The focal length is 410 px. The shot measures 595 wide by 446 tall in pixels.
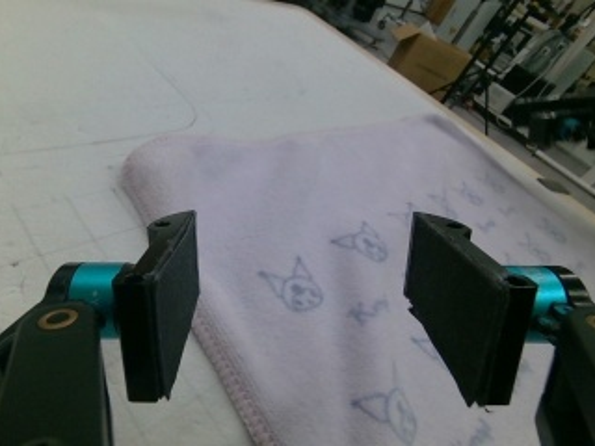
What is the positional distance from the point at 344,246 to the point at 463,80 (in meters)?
2.808

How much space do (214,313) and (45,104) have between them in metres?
0.138

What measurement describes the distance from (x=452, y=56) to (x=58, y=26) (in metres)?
2.754

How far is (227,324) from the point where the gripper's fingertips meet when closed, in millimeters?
53

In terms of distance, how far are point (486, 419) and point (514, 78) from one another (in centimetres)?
344.3

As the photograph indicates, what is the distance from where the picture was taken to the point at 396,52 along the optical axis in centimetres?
275.2

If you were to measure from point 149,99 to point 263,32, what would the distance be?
8.95 inches

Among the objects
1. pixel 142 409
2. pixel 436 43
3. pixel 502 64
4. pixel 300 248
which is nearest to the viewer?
pixel 142 409

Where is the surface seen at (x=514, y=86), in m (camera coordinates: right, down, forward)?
(1.578, -1.002, 3.081)

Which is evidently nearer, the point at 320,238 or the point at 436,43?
the point at 320,238

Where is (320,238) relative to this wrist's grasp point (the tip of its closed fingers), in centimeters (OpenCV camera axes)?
(1.1, 0.1, 9.5)

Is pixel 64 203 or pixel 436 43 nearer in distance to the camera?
pixel 64 203

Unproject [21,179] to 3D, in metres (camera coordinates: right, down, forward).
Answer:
(-0.111, -0.018, 0.153)

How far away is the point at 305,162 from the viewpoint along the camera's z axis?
259 millimetres

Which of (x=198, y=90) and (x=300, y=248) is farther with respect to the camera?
(x=198, y=90)

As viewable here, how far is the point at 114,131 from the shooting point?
19.9 centimetres

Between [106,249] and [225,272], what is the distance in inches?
1.86

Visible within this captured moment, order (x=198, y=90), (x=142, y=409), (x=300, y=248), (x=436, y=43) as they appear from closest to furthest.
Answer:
(x=142, y=409) < (x=300, y=248) < (x=198, y=90) < (x=436, y=43)

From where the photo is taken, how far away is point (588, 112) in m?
0.365

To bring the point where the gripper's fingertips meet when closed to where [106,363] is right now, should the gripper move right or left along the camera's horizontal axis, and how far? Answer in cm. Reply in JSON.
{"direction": "left", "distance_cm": 5.1}

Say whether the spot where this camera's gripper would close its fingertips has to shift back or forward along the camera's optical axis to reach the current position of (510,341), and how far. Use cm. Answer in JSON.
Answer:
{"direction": "back", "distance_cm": 4.3}

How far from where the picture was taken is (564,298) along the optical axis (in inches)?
2.94

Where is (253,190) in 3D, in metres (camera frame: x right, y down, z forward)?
(-0.024, -0.017, 0.214)

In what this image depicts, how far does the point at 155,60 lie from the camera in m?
0.272

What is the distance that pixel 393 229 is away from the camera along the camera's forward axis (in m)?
0.247

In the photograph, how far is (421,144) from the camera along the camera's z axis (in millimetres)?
370

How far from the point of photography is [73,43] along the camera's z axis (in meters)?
0.243
